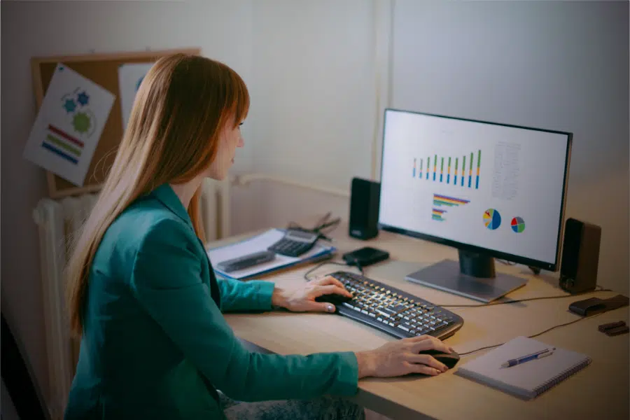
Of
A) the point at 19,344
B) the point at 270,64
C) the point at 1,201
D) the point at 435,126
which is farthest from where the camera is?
the point at 270,64

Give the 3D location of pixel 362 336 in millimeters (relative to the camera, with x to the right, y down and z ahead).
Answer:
(103, 272, 1481)

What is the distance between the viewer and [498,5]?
1.93 meters

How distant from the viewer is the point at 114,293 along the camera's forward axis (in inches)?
47.6

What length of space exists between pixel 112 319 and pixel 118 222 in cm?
17

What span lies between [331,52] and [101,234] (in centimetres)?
134

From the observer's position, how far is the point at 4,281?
83.0 inches

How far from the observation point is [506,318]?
158 cm

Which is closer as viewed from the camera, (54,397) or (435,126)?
(435,126)

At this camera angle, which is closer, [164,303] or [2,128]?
[164,303]

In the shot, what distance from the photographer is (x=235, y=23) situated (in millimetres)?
2545

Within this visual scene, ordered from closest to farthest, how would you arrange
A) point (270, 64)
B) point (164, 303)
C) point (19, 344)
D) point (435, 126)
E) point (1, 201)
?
1. point (164, 303)
2. point (19, 344)
3. point (435, 126)
4. point (1, 201)
5. point (270, 64)

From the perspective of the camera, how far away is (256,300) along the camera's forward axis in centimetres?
159

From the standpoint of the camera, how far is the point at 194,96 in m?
1.25

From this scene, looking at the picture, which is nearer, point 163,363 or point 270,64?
point 163,363

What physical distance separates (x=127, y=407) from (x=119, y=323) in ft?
0.52

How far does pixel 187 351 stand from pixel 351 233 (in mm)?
993

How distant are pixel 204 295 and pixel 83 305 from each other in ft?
0.87

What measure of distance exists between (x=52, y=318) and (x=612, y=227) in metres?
1.66

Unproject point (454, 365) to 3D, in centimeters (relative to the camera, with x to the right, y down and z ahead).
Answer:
(27, 30, 135)

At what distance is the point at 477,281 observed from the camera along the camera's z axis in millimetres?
1770

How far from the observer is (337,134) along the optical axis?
2420 mm

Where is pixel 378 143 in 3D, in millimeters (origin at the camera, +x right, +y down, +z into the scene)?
(212, -221, 2301)
